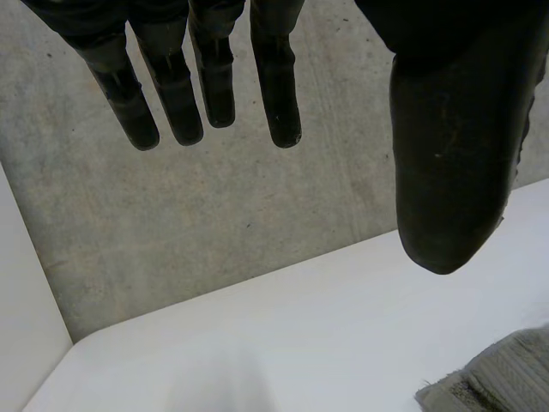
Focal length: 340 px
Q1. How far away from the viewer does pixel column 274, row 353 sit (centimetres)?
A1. Depth: 38.9 centimetres.

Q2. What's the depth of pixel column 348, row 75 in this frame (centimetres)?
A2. Looks like 65.0 centimetres.

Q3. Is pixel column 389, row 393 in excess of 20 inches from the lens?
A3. no

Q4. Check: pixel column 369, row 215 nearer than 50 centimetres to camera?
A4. no

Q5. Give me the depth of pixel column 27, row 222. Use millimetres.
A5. Its depth is about 564 millimetres.

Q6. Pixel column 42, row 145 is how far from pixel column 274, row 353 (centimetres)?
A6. 50.3 centimetres or so.

